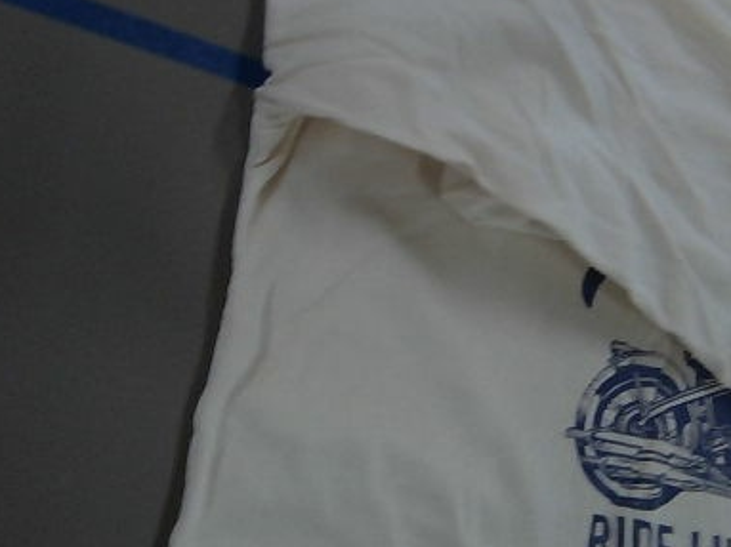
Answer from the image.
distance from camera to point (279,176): 27.9 centimeters
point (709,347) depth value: 32.1 centimeters
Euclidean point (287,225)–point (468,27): 9.4 centimeters
